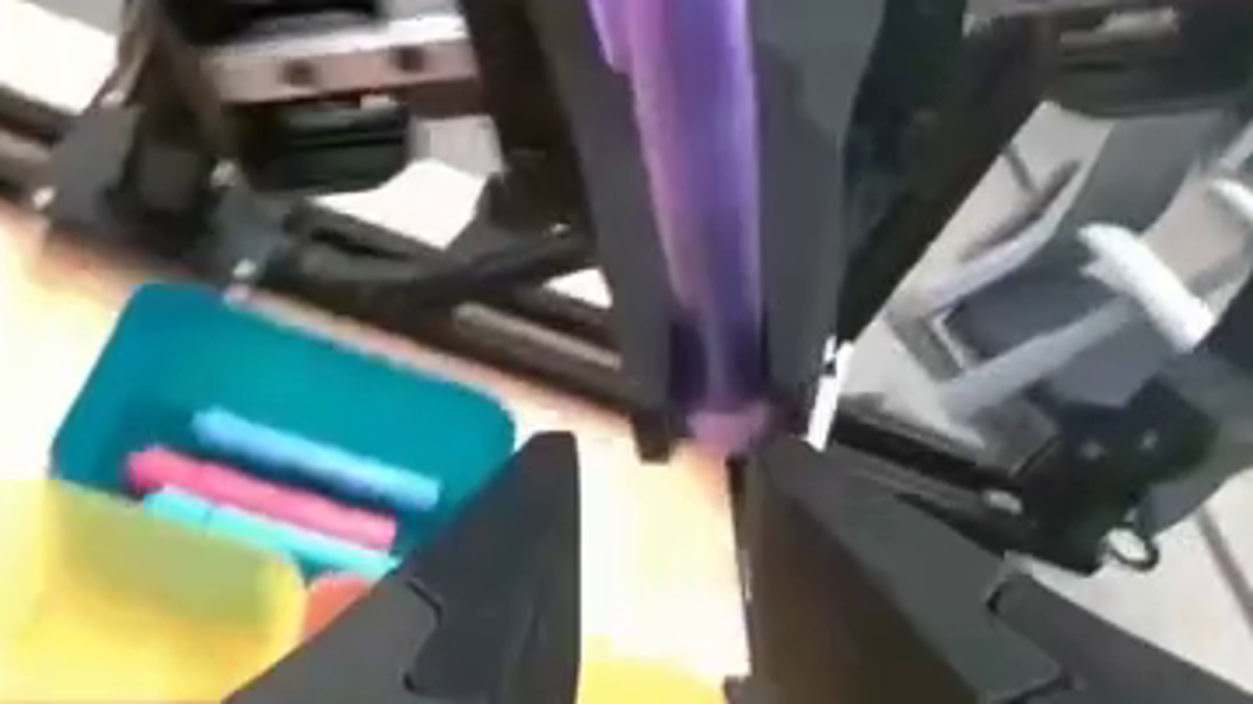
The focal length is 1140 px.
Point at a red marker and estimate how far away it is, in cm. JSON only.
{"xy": [162, 471], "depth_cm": 50.2}
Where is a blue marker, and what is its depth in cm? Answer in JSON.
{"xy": [232, 439], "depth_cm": 52.9}
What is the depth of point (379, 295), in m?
0.64
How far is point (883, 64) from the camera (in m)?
0.17
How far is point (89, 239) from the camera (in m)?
0.60
